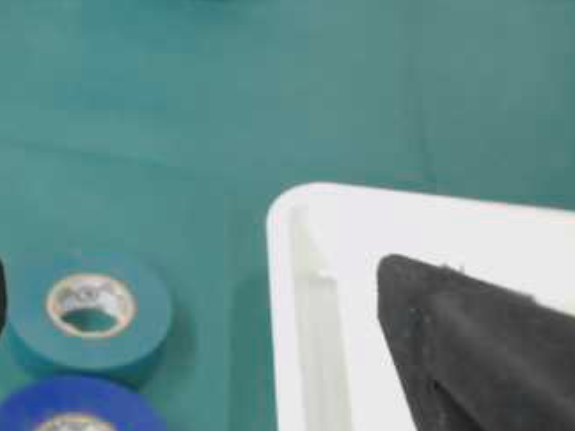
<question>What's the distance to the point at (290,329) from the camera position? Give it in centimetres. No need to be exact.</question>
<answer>45 cm</answer>
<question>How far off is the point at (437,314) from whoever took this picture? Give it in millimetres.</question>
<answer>128 mm</answer>
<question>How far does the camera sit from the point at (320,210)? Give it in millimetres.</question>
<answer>518 mm</answer>
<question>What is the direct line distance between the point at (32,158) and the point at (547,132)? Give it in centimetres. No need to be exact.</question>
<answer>30 cm</answer>
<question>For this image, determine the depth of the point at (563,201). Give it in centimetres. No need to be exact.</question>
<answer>63 cm</answer>
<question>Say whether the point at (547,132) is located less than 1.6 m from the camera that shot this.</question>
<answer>Yes</answer>
